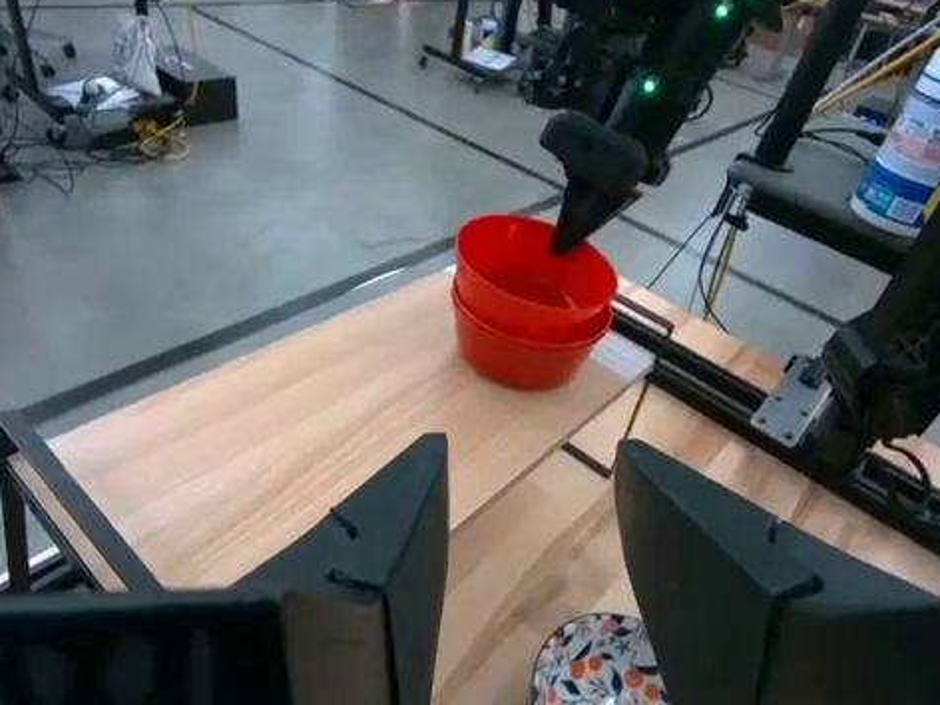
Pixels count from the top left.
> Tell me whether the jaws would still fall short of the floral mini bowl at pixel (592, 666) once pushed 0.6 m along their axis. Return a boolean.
False
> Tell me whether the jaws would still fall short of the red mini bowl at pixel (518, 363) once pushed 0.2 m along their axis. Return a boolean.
True
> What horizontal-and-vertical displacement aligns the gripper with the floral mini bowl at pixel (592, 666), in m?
right by 0.066, down by 0.302
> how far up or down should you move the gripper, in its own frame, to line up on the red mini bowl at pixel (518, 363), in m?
down by 0.103
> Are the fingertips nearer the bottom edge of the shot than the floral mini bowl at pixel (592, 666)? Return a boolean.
False
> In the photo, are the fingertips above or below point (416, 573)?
Above
